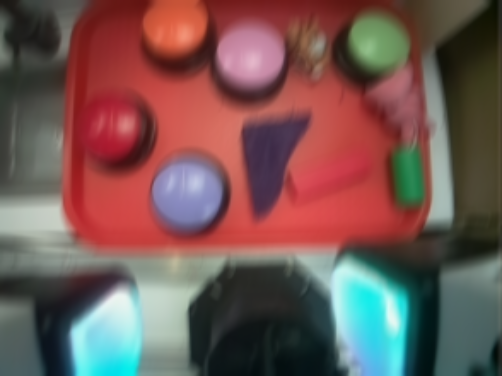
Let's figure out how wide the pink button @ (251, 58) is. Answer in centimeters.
7.3 centimetres.
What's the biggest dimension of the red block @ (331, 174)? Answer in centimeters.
9.4 centimetres.
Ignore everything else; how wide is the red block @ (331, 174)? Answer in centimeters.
2.9 centimetres.
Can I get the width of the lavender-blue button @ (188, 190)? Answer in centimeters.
8.0 centimetres.
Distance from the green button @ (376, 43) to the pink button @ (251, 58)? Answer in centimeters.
13.8 centimetres.
